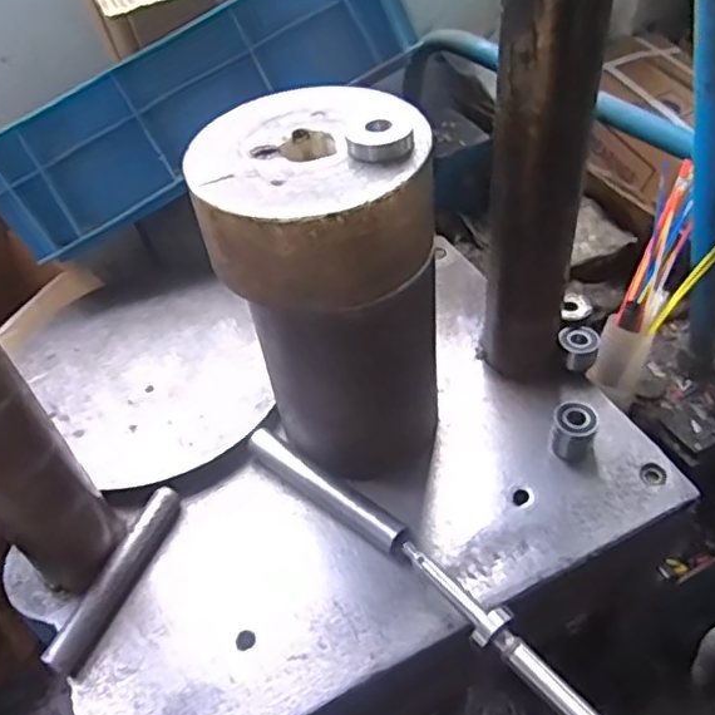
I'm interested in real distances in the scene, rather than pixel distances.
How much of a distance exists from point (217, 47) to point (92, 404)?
34.7cm

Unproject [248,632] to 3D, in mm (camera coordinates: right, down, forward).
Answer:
(-75, 190, 478)

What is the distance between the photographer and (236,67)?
666 mm

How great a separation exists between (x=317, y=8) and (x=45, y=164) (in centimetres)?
29.1

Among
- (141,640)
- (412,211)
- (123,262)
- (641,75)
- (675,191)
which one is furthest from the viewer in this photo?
(641,75)

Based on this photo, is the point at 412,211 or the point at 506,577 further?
the point at 506,577

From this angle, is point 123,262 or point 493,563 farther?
point 123,262

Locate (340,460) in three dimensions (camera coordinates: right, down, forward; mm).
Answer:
(-13, 79, 529)

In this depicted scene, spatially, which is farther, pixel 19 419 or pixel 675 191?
pixel 675 191

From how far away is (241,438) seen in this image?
0.573 meters

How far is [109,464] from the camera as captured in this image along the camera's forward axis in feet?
1.853

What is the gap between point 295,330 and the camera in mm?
440

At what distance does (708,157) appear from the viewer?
0.571 meters

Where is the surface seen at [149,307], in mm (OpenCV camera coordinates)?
(-206, -49, 698)

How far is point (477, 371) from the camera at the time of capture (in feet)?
2.078

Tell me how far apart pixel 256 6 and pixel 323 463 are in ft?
1.392

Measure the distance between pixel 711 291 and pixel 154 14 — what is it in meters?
0.602

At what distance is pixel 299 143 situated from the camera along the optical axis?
44.1cm

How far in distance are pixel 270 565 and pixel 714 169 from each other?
1.565 ft

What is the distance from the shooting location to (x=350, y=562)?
0.506m

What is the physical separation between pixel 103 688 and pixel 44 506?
5.10 inches

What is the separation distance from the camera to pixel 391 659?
0.459 m

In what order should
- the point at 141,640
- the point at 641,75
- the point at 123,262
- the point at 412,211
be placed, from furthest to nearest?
1. the point at 641,75
2. the point at 123,262
3. the point at 141,640
4. the point at 412,211
